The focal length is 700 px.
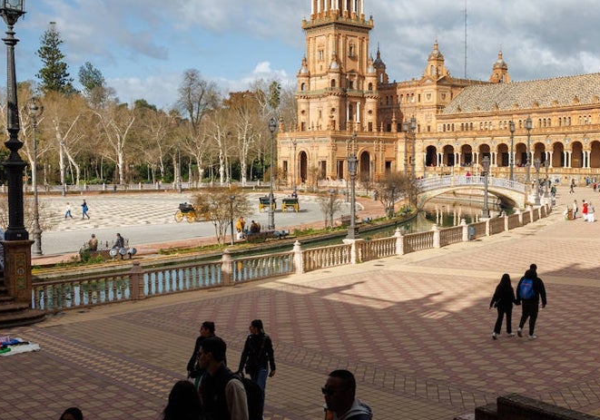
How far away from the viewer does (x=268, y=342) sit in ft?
26.4

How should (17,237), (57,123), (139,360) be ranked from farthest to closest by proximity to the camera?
1. (57,123)
2. (17,237)
3. (139,360)

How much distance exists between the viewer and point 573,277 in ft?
68.8

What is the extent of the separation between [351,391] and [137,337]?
35.6ft

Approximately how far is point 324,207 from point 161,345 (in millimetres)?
32065

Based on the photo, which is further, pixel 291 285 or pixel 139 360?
pixel 291 285

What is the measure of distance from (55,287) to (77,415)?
41.8 feet

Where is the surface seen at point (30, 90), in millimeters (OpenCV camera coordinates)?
(-29239, -13036, 78269)

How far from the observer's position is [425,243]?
97.5 ft

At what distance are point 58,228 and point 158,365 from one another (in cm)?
3378

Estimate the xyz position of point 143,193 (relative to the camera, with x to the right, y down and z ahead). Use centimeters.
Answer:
(-1696, -177, 7779)

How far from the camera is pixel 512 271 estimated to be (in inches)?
897

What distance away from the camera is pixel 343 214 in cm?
5349

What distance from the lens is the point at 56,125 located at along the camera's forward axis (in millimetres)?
70492

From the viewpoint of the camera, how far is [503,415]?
7987 mm

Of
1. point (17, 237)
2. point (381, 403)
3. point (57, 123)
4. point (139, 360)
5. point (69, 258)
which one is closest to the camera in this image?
point (381, 403)

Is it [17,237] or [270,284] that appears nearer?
[17,237]

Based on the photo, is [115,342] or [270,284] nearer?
[115,342]

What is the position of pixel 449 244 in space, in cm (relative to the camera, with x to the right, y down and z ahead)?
(666, 154, 3076)

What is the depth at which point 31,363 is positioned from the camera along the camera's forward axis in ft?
40.6

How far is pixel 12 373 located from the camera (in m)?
11.7

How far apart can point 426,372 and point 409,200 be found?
48757 millimetres

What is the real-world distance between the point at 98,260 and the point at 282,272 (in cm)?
987
